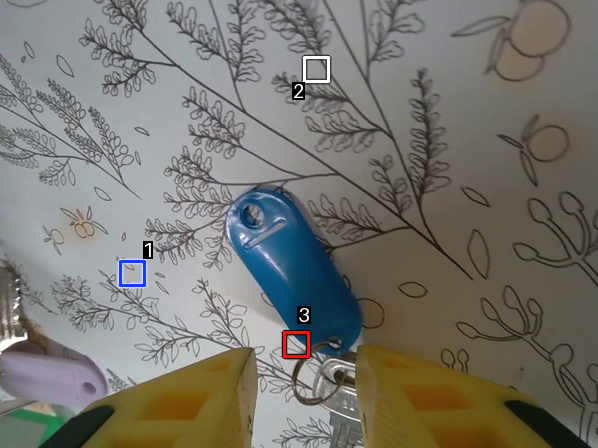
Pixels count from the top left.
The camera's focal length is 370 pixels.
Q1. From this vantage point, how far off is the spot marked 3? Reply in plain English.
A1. 10.5 cm, roughly.

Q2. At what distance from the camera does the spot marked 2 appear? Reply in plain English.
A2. About 7.9 cm from the camera.

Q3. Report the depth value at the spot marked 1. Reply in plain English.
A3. It's 11.9 cm away.

